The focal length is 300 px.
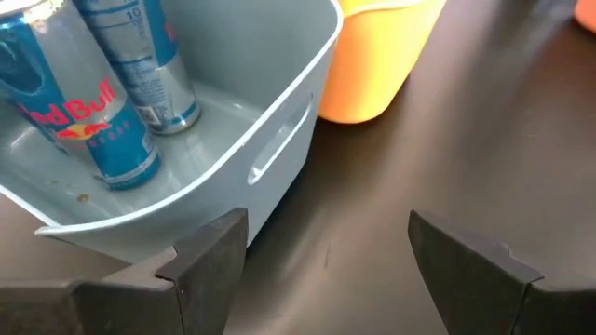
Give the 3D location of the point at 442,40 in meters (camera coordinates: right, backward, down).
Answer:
(0.167, -0.353, -0.154)

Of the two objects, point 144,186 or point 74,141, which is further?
point 144,186

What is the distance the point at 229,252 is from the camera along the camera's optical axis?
0.086 metres

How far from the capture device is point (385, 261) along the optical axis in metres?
0.205

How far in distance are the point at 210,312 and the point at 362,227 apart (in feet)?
0.521

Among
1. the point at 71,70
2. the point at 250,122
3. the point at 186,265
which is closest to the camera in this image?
the point at 186,265

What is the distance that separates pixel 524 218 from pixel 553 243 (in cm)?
2.3

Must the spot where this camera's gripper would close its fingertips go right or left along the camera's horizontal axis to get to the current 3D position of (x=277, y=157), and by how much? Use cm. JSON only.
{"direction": "left", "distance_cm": 2.3}

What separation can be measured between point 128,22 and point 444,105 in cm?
27.2

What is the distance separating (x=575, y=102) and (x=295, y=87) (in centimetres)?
31.5

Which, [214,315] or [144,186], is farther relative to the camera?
[144,186]

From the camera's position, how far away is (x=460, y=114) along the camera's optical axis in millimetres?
283

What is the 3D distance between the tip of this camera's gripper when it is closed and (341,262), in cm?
10.6

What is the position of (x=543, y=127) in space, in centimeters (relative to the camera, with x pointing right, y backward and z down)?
(22.2, -27.4, -3.9)

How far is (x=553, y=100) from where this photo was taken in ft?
0.964

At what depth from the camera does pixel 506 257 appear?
68 millimetres

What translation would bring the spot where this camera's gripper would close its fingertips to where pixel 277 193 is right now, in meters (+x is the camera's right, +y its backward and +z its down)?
(-0.026, -0.091, -0.004)

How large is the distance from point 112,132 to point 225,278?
167 millimetres

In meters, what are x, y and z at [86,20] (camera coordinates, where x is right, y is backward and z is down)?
(-0.134, -0.185, -0.093)

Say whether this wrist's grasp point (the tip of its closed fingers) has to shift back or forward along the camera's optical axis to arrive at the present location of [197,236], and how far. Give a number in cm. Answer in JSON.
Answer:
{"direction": "back", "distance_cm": 3.0}

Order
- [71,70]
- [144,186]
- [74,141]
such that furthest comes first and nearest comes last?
[144,186], [74,141], [71,70]

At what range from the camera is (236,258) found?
9.2 cm

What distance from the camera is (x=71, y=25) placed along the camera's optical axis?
0.535 feet

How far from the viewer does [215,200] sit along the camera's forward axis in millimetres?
123

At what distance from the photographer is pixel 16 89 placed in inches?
6.33

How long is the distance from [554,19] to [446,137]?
0.276 meters

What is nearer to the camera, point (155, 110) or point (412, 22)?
point (412, 22)
